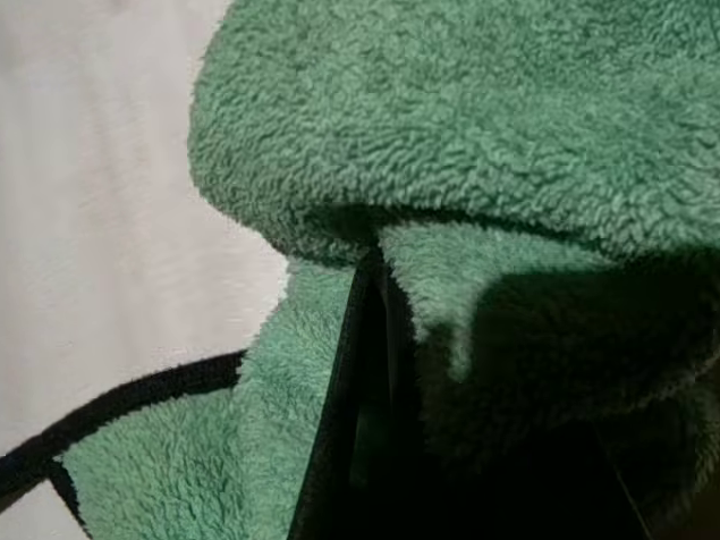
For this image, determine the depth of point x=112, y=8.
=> 0.178 meters
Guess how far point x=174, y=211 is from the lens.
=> 0.167 meters
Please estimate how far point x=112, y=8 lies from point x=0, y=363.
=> 0.088 meters
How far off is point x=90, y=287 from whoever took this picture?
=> 0.169 meters
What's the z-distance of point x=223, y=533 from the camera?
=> 0.138 meters
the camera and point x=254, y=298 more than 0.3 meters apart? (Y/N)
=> N
